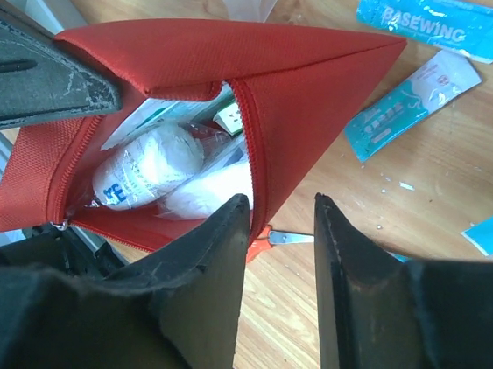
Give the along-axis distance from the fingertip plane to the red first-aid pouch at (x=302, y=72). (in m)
0.033 m in the pointing direction.
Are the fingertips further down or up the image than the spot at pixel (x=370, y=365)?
The fingertips are further up in the image.
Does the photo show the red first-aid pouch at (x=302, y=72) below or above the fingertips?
The red first-aid pouch at (x=302, y=72) appears above the fingertips in the photo.
